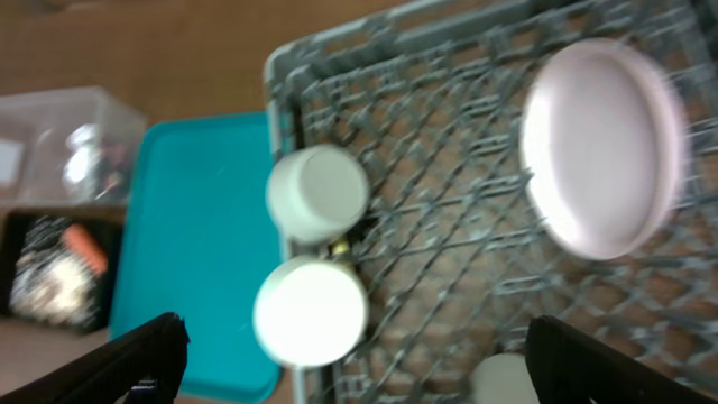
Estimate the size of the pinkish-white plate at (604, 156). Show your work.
Real span ≈ 17.6 cm
Edges: (597, 39), (610, 258)
Span in pixels = √((610 − 597)² + (258 − 39)²) = 219 px
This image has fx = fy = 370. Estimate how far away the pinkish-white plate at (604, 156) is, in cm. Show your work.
Depth = focal length × real span ÷ span in pixels = 370 × 17.6 ÷ 219 = 29.7 cm
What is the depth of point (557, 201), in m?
0.36
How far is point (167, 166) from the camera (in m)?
0.61
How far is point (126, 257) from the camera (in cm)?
59.0
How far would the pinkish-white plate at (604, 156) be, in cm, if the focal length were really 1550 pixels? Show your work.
Depth = focal length × real span ÷ span in pixels = 1550 × 17.6 ÷ 219 = 124.6 cm
